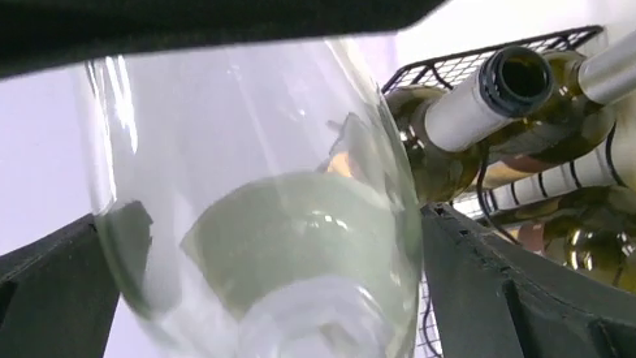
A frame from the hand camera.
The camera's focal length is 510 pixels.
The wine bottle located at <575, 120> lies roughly 23.2 centimeters from the fingertips.
